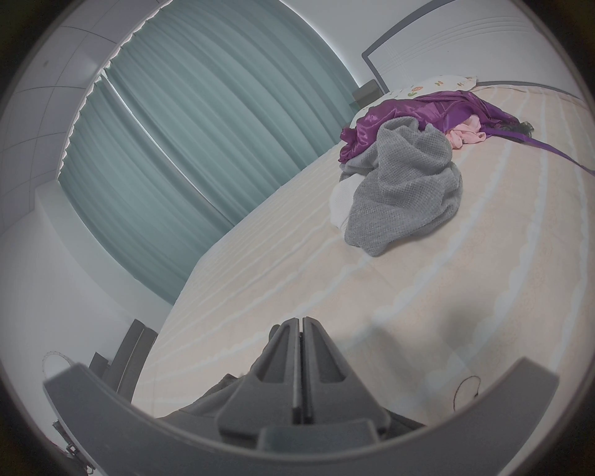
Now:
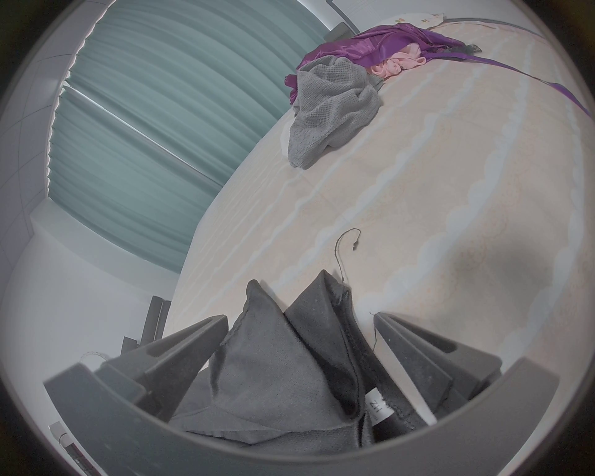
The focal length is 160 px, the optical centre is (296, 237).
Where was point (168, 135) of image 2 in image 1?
[189, 162]
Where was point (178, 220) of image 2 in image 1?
[179, 249]
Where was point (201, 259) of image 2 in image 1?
[201, 317]
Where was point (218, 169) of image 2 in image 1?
[233, 207]
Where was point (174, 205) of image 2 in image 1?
[179, 233]
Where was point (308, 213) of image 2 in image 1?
[399, 337]
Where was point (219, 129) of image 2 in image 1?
[241, 167]
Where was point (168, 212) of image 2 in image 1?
[171, 238]
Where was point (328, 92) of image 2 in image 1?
[419, 166]
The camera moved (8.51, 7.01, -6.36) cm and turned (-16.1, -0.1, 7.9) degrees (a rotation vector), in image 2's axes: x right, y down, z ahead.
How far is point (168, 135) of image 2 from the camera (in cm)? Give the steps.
In image 1: (189, 162)
Lens distortion: too large to triangulate
Estimated depth ~ 96.4 cm
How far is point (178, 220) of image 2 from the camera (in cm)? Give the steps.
In image 1: (179, 249)
Lens distortion: too large to triangulate
Estimated depth ~ 159.2 cm
